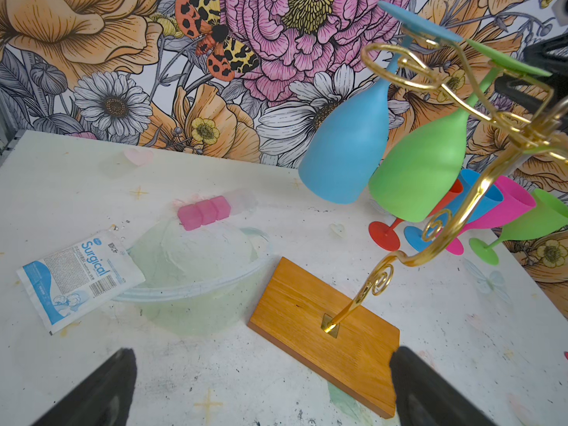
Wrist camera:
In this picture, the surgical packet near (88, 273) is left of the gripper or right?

left

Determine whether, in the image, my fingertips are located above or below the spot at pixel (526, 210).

below

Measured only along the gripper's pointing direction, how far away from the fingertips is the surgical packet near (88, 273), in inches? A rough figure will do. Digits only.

8

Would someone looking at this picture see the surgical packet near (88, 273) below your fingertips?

no

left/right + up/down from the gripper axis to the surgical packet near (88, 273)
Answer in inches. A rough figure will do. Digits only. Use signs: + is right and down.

-9, 5

